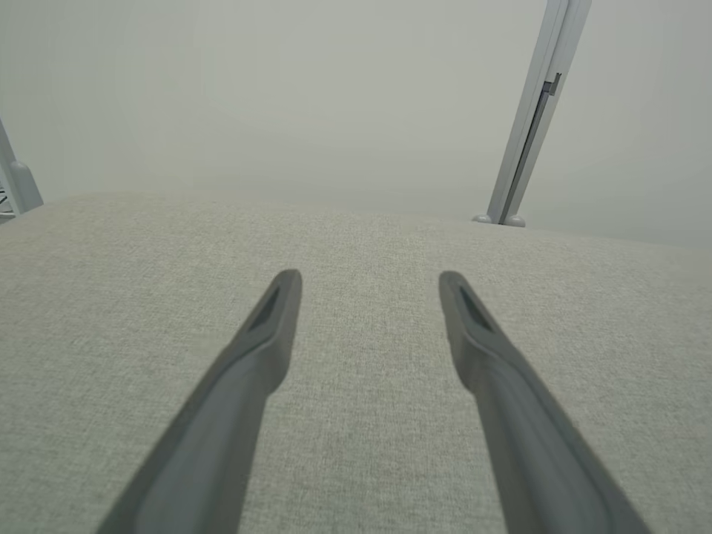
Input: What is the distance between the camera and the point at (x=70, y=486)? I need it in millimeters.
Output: It's 165mm away.
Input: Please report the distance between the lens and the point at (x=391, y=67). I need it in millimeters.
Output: Roughly 575mm.
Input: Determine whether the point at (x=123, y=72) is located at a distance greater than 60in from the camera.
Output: no
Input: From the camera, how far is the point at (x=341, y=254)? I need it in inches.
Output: I'd say 12.6in.
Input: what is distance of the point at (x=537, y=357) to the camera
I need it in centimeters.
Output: Depth: 22.9cm.
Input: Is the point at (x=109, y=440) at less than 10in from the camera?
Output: yes
